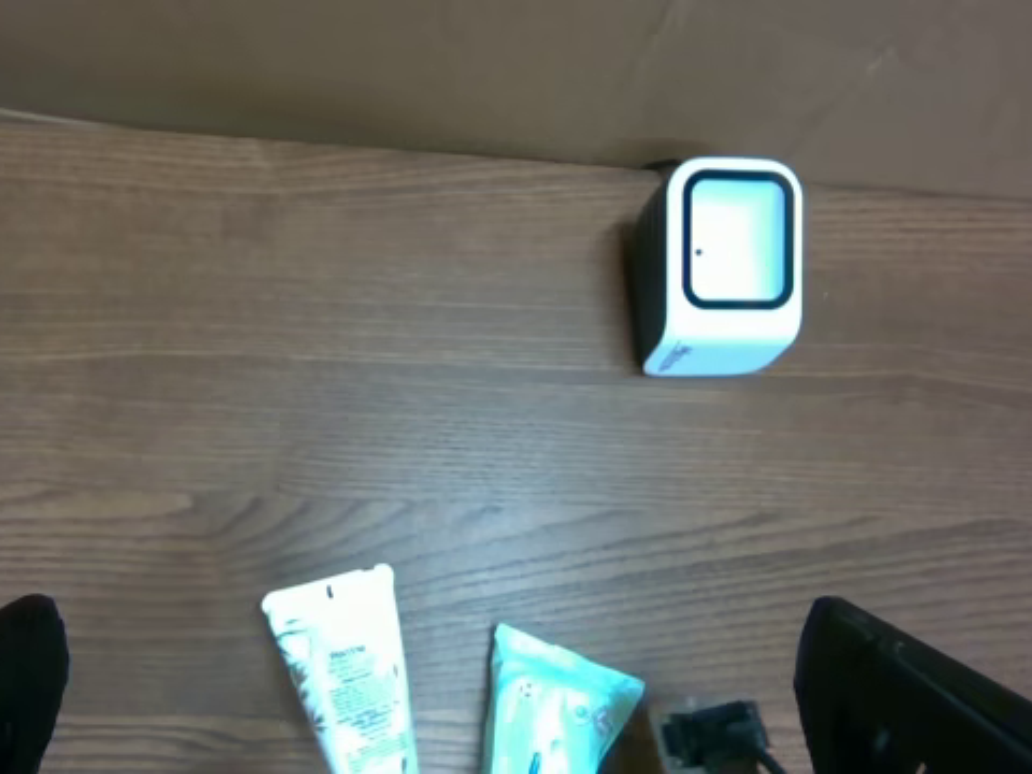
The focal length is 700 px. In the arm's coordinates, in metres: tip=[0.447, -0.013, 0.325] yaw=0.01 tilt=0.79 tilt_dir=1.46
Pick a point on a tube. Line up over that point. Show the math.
Tube: pixel (334, 615)
Going straight down, the gripper lands at: (344, 627)
Gap right in the image ≈ -0.006 m
Gap up in the image ≈ 0.006 m
Image right, in the arm's axes = (cos(yaw), sin(yaw)) = (cos(0.01), sin(0.01)) = (1.000, 0.010)
Image up, in the arm's axes = (-sin(yaw), cos(yaw)) = (-0.010, 1.000)
Move = gap right · image right + gap up · image up = -0.006 · (1.000, 0.010) + 0.006 · (-0.010, 1.000) = (-0.006, 0.006) m
Target = tip + move = (0.447, -0.013) + (-0.006, 0.006) = (0.441, -0.007) m
Length of the move = √((-0.006)² + 0.006²) = 0.008 m
Lined up already (within 0.02 m)? 0.008 < 0.02, so yes
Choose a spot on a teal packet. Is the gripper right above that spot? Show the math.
Teal packet: pixel (562, 701)
Going straight down, the gripper lands at: (344, 627)
Gap right in the image ≈ 0.122 m
Gap up in the image ≈ -0.038 m
Image right, in the arm's axes = (cos(yaw), sin(yaw)) = (cos(0.01), sin(0.01)) = (1.000, 0.010)
Image up, in the arm's axes = (-sin(yaw), cos(yaw)) = (-0.010, 1.000)
Move = gap right · image right + gap up · image up = 0.122 · (1.000, 0.010) + (-0.038) · (-0.010, 1.000) = (0.122, -0.037) m
Target = tip + move = (0.447, -0.013) + (0.122, -0.037) = (0.569, -0.050) m
Length of the move = √(0.122² + (-0.037)²) = 0.127 m
Lined up (within 0.02 m)? 0.127 ≥ 0.02, so no
